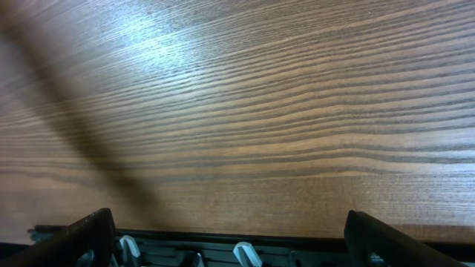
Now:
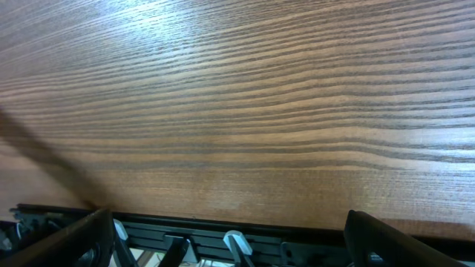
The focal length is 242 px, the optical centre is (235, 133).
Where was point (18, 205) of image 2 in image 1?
[36, 226]
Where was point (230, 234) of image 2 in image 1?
[240, 246]
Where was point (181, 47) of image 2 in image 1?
[193, 70]
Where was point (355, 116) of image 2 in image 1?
[350, 123]
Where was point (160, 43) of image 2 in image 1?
[175, 67]
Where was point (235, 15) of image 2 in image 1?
[240, 41]
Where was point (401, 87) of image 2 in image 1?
[389, 95]
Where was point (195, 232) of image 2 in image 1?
[206, 246]
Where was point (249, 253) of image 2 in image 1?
[259, 265]
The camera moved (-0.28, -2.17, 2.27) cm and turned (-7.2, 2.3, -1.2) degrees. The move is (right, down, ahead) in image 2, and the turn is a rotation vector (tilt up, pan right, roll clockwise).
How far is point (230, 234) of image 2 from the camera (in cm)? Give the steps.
Same point in image 1: (240, 246)
Lens distortion: small
With the camera's turn undone = (240, 246) rotated by (7.2, -2.3, 1.2) degrees = (228, 211)
Disparity in y = 211 - 234 = -23 px
Pixels from centre = 211 - 133 = 78 px
Depth = (focal length × move down - pixels from centre × move ahead) / disparity = (242 × (-2.17) - 78 × 2.27) / (-23) = (-525.14 - 177.06) / (-23) = -702.2 / (-23) = 30.5 cm
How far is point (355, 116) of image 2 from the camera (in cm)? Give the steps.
Same point in image 1: (350, 123)
Lens distortion: small
With the camera's turn undone = (350, 123) rotated by (7.2, -2.3, 1.2) degrees = (340, 95)
Disparity in y = 95 - 116 = -21 px
Pixels from centre = 95 - 133 = -38 px
Depth = (focal length × move down - pixels from centre × move ahead) / disparity = (242 × (-2.17) - (-38) × 2.27) / (-21) = (-525.14 - (-86.26)) / (-21) = -438.88 / (-21) = 20.9 cm
